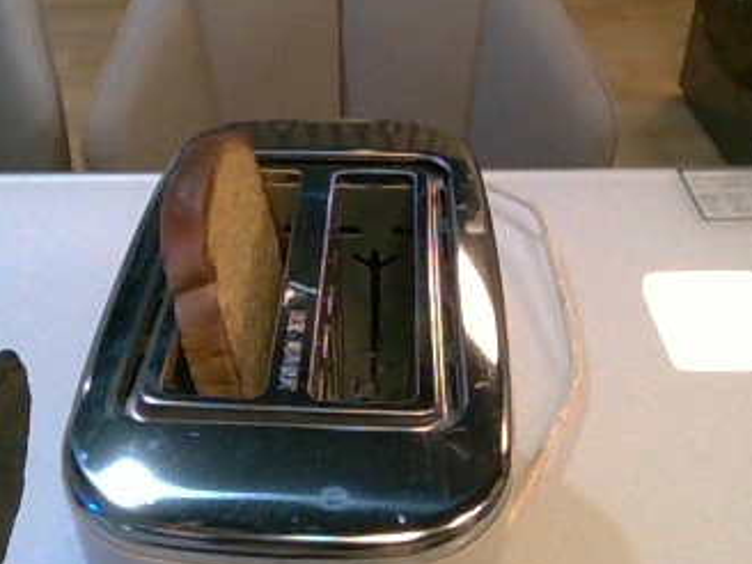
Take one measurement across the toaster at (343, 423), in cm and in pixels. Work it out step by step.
True size ~ 14.7 cm
Opposite edges: (69, 423), (510, 423)
Size in the image = 510 - 69 = 441 px
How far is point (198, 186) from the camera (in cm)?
35.0
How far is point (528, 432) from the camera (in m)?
0.54
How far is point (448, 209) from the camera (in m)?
0.41
